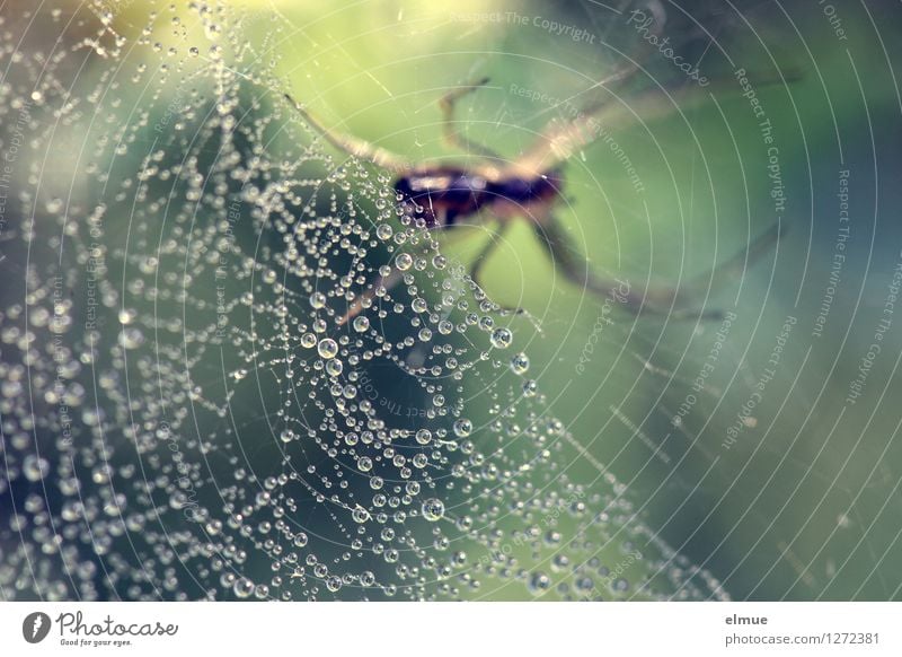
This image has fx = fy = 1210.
The width of the spider at column 536, row 189 is 1.1 cm.
The estimated depth of the spider at column 536, row 189 from the camera is 4.1 cm.
The longest visible dimension of the spider at column 536, row 189 is 1.7 cm.
